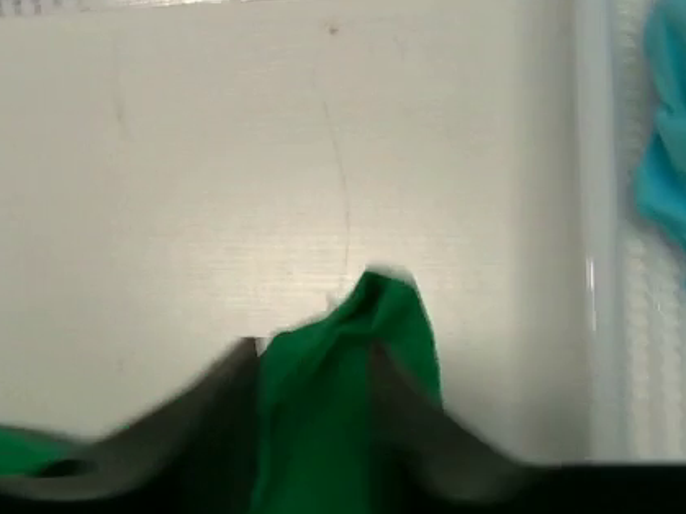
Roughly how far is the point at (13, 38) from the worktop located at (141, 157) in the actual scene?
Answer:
0.113m
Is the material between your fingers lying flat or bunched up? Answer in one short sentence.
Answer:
It is bunched up into a peak with creases.
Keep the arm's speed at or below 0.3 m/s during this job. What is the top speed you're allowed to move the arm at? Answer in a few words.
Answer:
0.3 m/s
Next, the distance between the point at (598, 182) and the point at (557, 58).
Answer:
Just about 0.141m.
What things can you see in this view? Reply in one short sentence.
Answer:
I can see green fabric between dark gripper fingers, a pale flat surface, a bit more green at the lower left, and something bright blue in a whitish container at the right.
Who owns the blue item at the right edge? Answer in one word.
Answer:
Unknown
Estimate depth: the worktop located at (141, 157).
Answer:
The camera is 0.370m from the worktop located at (141, 157).
